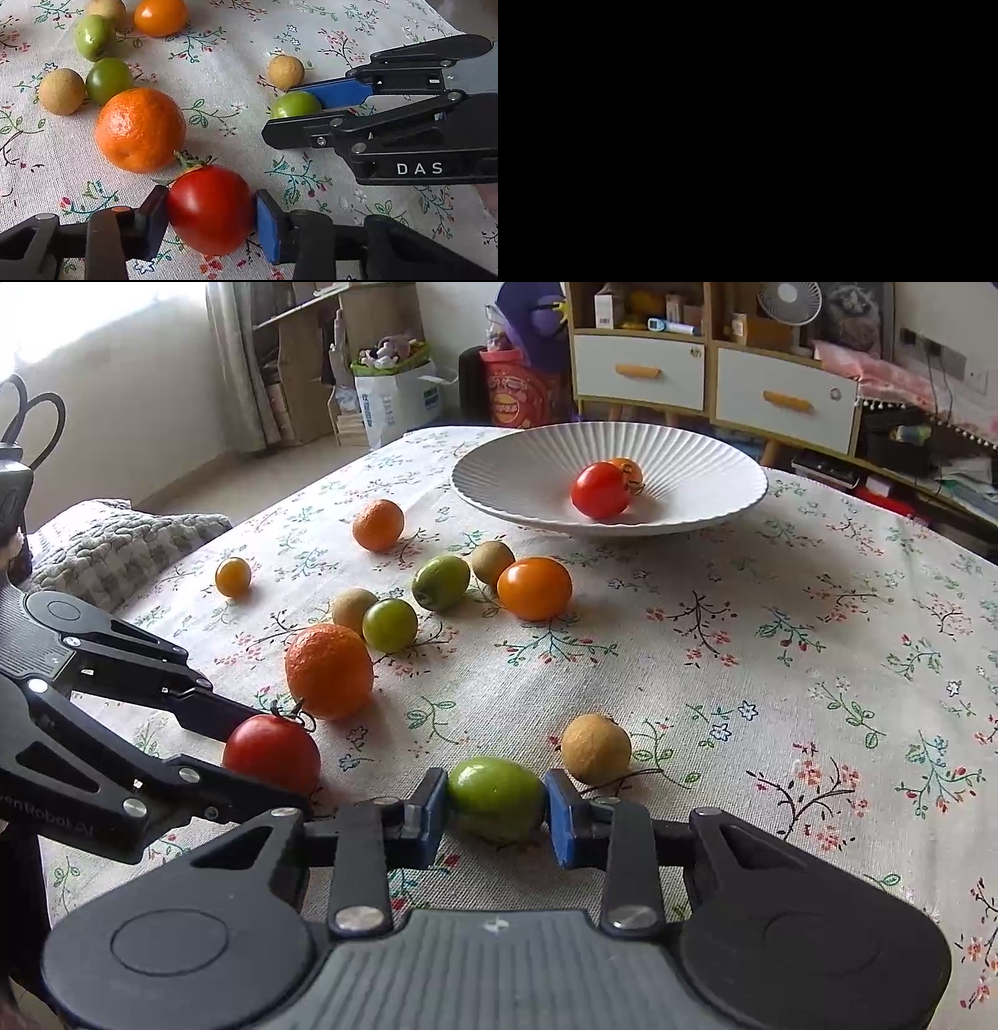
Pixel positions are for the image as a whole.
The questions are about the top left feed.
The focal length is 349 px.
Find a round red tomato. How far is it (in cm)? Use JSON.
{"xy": [209, 210], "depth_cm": 12.8}
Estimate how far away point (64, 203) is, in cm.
15.1
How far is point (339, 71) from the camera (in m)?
0.267
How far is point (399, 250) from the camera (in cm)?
7.8
